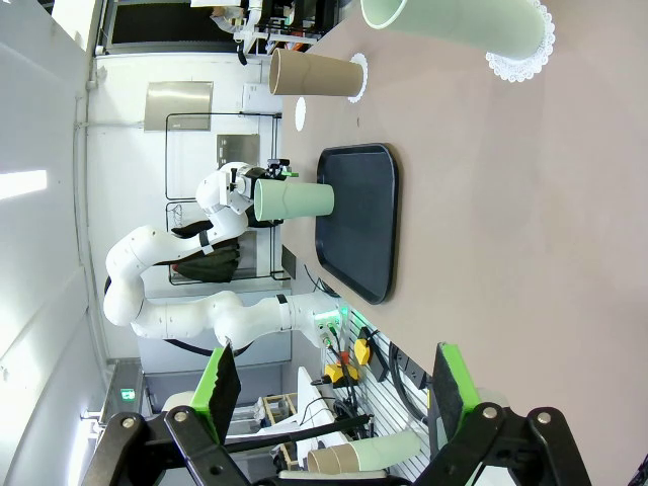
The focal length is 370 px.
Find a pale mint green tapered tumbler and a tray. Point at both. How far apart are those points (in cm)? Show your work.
Pale mint green tapered tumbler: at (279, 199), depth ≈ 71.7 cm
Tray: at (356, 235), depth ≈ 67.7 cm
Difference in the image plane ≈ 16.5 cm
Depth difference = 71.7 − 67.7 = 4.0 cm
Total distance = √(difference in the image plane² + depth difference²) = √(16.5² + 4.0²) = 17.0 cm
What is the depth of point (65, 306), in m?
2.986
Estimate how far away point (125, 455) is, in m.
0.084
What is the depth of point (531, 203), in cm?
30.9
